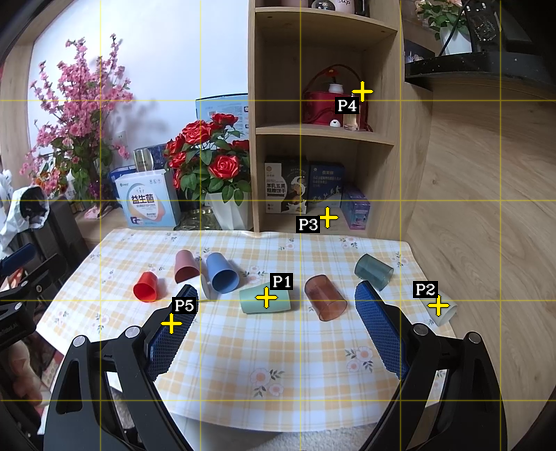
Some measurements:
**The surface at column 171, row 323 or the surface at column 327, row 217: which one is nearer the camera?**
That's the surface at column 171, row 323.

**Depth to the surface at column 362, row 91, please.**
The depth is 26.8 inches.

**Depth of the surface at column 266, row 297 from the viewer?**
I'd estimate 17.3 inches.

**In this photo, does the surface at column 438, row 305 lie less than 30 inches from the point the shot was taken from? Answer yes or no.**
Yes

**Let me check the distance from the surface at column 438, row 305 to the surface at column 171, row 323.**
Straight line: 22.1 inches.

